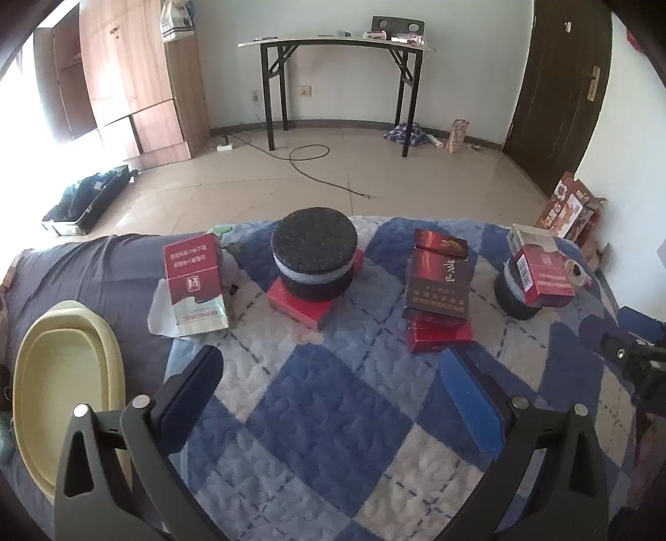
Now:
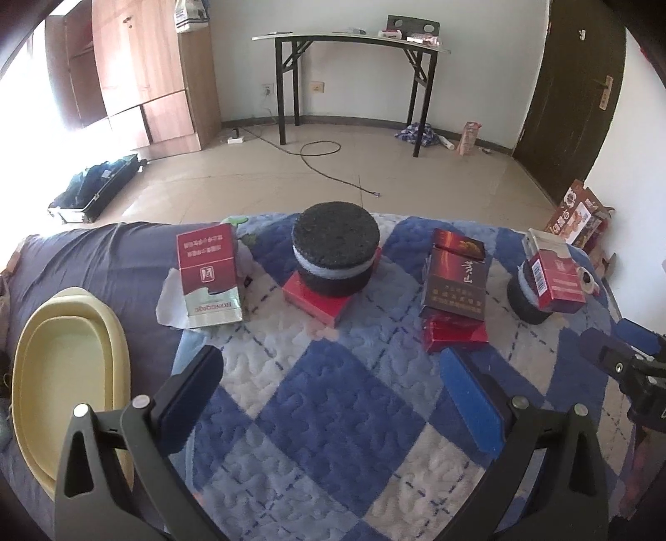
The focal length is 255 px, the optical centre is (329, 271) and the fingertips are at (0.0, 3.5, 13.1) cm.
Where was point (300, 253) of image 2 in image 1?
[279, 260]
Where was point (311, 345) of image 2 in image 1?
[296, 349]
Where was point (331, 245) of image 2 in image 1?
[310, 250]
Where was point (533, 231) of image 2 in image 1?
[517, 226]
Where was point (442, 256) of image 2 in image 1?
[423, 257]
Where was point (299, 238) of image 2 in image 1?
[278, 245]
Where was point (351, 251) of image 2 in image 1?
[328, 256]
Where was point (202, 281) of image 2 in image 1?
[188, 291]
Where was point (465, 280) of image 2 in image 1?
[447, 279]
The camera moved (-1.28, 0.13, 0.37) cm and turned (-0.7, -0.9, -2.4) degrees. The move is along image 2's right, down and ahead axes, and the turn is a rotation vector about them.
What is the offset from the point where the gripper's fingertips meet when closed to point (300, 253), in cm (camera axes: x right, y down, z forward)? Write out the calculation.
Same point in image 1: (279, 260)
Lens distortion: small
With the camera's turn undone = (279, 260) rotated by (0.7, 0.9, 2.4) degrees = (284, 255)
Shift in x = 284 - 300 = -16 px
Pixels from centre = 284 - 329 = -45 px
Depth = (focal length × move right - pixels from centre × move ahead) / shift = (255 × (-1.28) - (-45) × 0.37) / (-16) = (-326.4 - (-16.65)) / (-16) = -309.75 / (-16) = 19.4 cm
Right of the camera = (x - centre x) × depth / focal length = (300 - 329) × 19.4 / 255 = -2.2 cm
Down from the camera = (y - centre y) × depth / focal length = (253 - 271) × 19.4 / 255 = -1.4 cm
From the fingertips = (right, down, depth) - fingertips = (-2.2, -1.4, 19.4) - (0.0, 3.5, 13.1) = (-2.2, -4.9, 6.3) cm
Would the fingertips close on that exact spot? no
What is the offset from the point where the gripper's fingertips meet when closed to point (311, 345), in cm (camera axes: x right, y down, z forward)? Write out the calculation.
Same point in image 1: (296, 349)
Lens distortion: small
With the camera's turn undone = (296, 349) rotated by (0.7, 0.9, 2.4) degrees = (297, 344)
Shift in x = 297 - 311 = -14 px
Pixels from centre = 297 - 329 = -32 px
Depth = (focal length × move right - pixels from centre × move ahead) / shift = (255 × (-1.28) - (-32) × 0.37) / (-14) = (-326.4 - (-11.84)) / (-14) = -314.56 / (-14) = 22.5 cm
Right of the camera ≈ -1.6 cm
Down from the camera ≈ 6.7 cm
From the fingertips = (right, down, depth) - fingertips = (-1.6, 6.7, 22.5) - (0.0, 3.5, 13.1) = (-1.6, 3.2, 9.4) cm
Would the fingertips close on that exact spot? no
